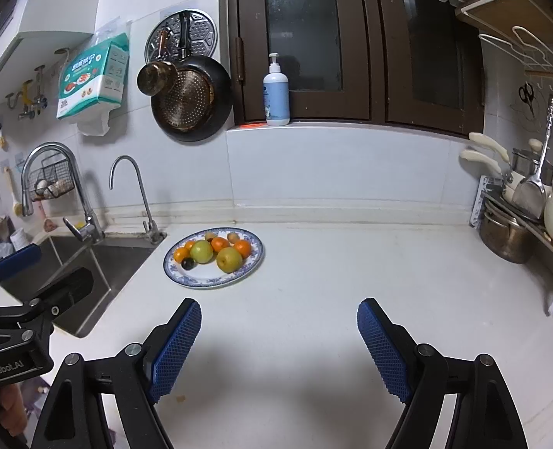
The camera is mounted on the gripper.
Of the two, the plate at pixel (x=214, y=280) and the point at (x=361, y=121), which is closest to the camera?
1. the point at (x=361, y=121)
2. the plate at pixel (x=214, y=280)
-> 2.
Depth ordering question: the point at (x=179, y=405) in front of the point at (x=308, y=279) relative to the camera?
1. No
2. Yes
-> 2.
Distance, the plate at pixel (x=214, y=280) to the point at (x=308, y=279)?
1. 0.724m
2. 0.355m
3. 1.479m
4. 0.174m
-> 4.
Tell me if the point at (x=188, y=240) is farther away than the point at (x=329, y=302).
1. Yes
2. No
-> 1.
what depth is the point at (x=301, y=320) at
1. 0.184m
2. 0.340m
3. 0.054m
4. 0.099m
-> 2.
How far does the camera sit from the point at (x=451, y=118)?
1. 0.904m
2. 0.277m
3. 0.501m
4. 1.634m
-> 3.
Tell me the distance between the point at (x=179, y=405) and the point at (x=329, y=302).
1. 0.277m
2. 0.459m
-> 1.
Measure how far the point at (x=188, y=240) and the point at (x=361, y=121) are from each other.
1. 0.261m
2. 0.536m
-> 2.
